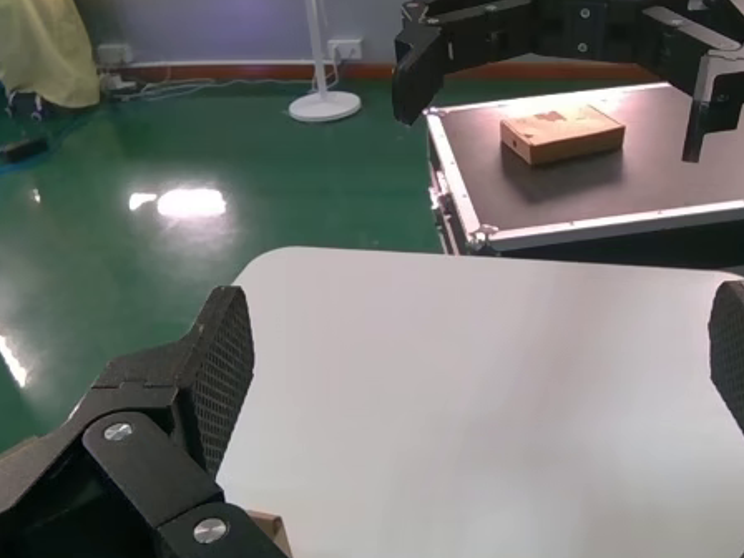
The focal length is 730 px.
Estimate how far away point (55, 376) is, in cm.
192.5
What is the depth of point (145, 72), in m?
3.864
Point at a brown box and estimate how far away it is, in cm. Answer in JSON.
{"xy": [562, 135], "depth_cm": 156.3}
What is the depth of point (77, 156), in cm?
310.9
